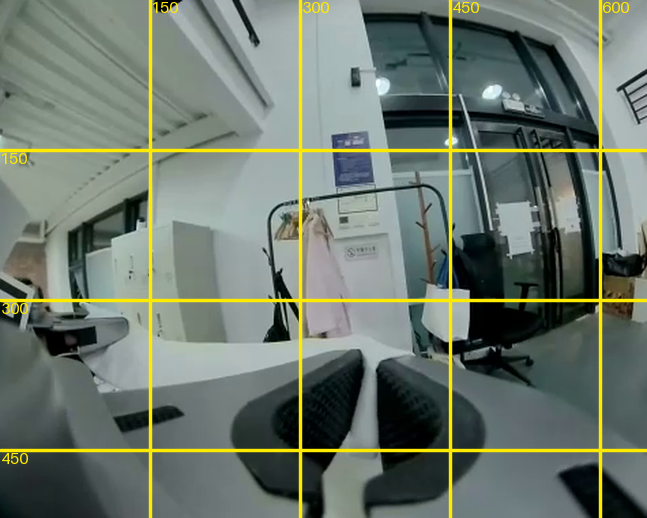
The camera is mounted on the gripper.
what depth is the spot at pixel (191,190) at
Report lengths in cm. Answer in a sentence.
The camera sees the spot at pixel (191,190) at a depth of 185 cm.
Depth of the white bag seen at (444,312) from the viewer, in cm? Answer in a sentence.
In this image, the depth of the white bag seen at (444,312) is roughly 95 cm.
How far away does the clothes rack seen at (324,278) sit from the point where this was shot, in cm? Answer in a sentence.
The estimated depth of the clothes rack seen at (324,278) from the camera is 99 cm.
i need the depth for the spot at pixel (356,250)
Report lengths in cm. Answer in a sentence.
Measured from the camera, the spot at pixel (356,250) is 157 cm away.
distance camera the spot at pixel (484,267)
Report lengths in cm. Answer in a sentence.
The z-distance from the camera to the spot at pixel (484,267) is 158 cm.
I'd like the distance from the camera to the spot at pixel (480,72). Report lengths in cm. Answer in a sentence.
The spot at pixel (480,72) lies at roughly 166 cm from the camera.
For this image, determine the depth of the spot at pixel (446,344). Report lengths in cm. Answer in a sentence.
The estimated depth of the spot at pixel (446,344) from the camera is 105 cm.
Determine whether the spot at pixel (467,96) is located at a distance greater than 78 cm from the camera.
yes
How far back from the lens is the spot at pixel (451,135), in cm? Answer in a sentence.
The camera sees the spot at pixel (451,135) at a depth of 178 cm.
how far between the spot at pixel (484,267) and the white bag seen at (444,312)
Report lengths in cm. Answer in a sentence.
Taking depth into account, the spot at pixel (484,267) and the white bag seen at (444,312) are 110 cm apart.
